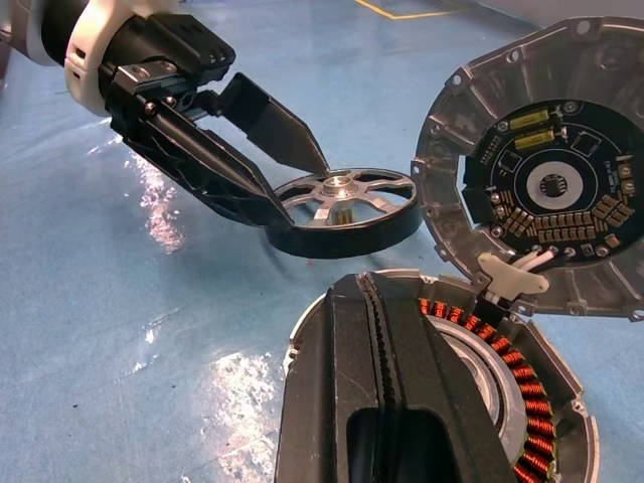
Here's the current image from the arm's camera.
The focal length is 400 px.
Input: I'm trying to figure out how much farther back the spot at (x=391, y=34) is than the spot at (x=122, y=115). Any idea (mm)?
Output: About 299 mm.
Input: I'm trying to figure out how much farther back the spot at (x=300, y=77) is than the spot at (x=583, y=305). Any idea (mm)?
Output: About 250 mm.
Input: I'm trying to figure out how much farther back the spot at (x=124, y=394) is than the lid at (x=539, y=177). Any idea (mm)?
Output: About 28 mm.
